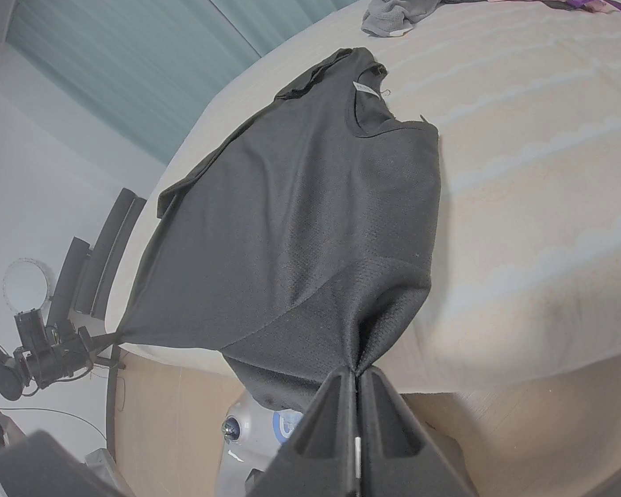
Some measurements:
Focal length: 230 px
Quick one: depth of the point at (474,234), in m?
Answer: 0.114
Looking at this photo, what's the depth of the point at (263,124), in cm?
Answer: 39.1
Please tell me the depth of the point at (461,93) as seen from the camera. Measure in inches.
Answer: 6.4
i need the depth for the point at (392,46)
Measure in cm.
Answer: 27.9
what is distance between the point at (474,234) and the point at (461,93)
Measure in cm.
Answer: 15.6
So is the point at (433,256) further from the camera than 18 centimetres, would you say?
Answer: No
